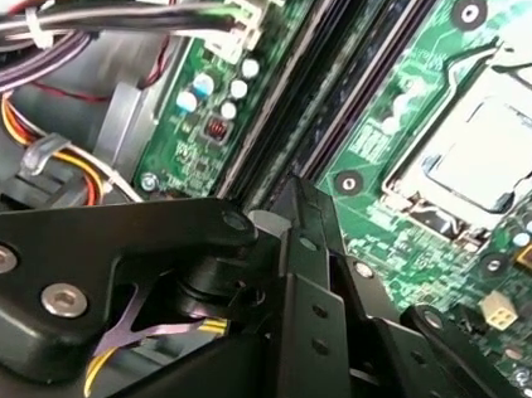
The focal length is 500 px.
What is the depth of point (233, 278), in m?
0.114
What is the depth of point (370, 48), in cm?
17.2
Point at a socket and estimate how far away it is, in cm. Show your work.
Position in the image: (489, 150)
Endpoints: (414, 222), (527, 85)
Size in pixels = √((527 − 414)² + (222 − 85)²) = 178 px
Real size ≈ 6.6 cm
Depth = focal length × real size / size in pixels = 500 × 6.6 / 178 = 18.5 cm
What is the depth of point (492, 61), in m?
0.172
